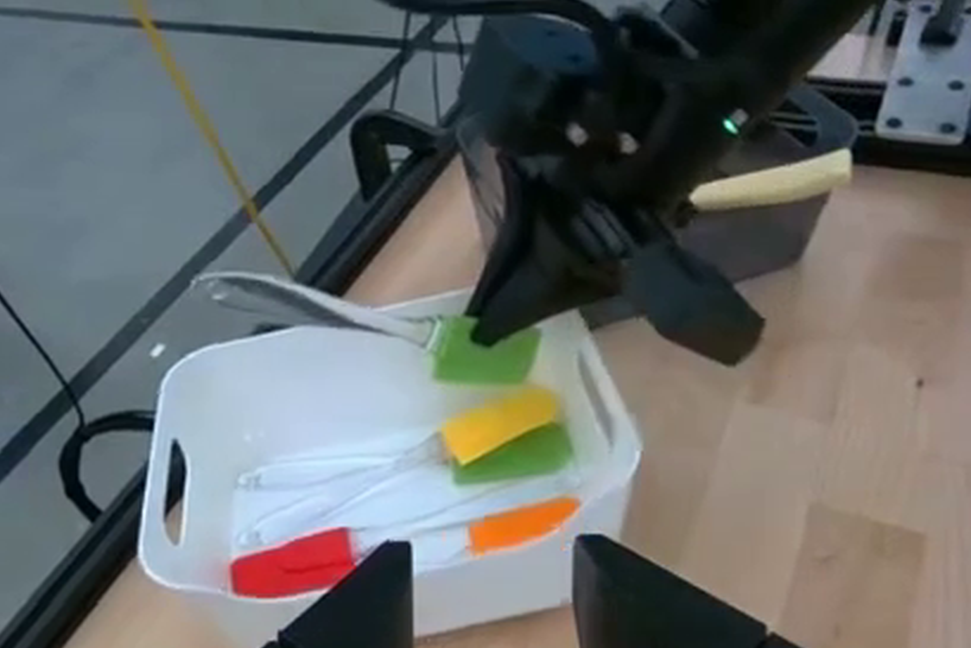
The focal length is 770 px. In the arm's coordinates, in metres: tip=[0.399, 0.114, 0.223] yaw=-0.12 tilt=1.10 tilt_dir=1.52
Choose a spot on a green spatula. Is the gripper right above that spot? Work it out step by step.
Green spatula: pixel (485, 352)
Going straight down, the gripper lands: below the image
Error right in the image ≈ 0.002 m
Error up in the image ≈ 0.220 m
Image right, in the arm's axes = (cos(yaw), sin(yaw)) = (cos(-0.12), sin(-0.12)) = (0.993, -0.120)
Image up, in the arm's axes = (-sin(yaw), cos(yaw)) = (0.120, 0.993)
Move = error right * image right + error up * image up = 0.002 * (0.993, -0.120) + 0.220 * (0.120, 0.993) = (0.028, 0.218) m
Goal = tip + move = (0.399, 0.114) + (0.028, 0.218) = (0.427, 0.332) m
Length of the move = sqrt(0.028^2 + 0.218^2) = 0.220 m
Lined up (within 0.02 m)? 0.220 >= 0.02, so no
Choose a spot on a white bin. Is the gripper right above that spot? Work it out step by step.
White bin: pixel (200, 509)
Going straight down, the gripper lands: below the image
Error right in the image ≈ -0.144 m
Error up in the image ≈ 0.168 m
Image right, in the arm's axes = (cos(yaw), sin(yaw)) = (cos(-0.12), sin(-0.12)) = (0.993, -0.120)
Image up, in the arm's axes = (-sin(yaw), cos(yaw)) = (0.120, 0.993)
Move = error right * image right + error up * image up = -0.144 * (0.993, -0.120) + 0.168 * (0.120, 0.993) = (-0.123, 0.184) m
Goal = tip + move = (0.399, 0.114) + (-0.123, 0.184) = (0.276, 0.298) m
Length of the move = sqrt((-0.123)^2 + 0.184^2) = 0.221 m
Lined up (within 0.02 m)? 0.221 >= 0.02, so no
